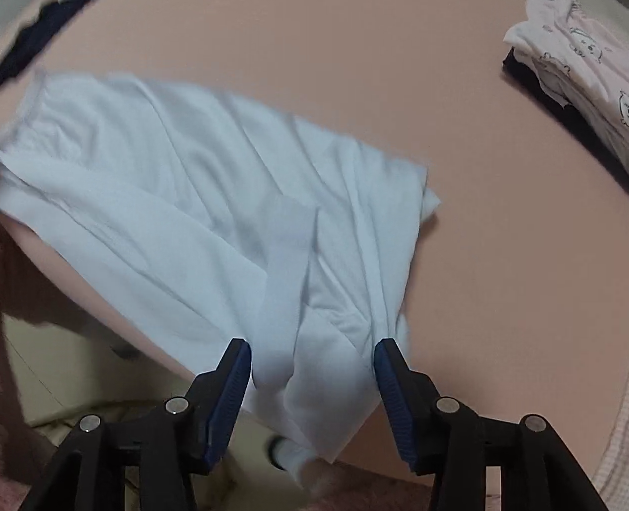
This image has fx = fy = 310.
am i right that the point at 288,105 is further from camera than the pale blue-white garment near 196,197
yes
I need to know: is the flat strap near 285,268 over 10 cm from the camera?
yes
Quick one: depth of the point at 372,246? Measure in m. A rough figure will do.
0.15 m
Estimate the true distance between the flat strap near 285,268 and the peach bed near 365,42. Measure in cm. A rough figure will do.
23 cm
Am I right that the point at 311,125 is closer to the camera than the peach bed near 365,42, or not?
yes
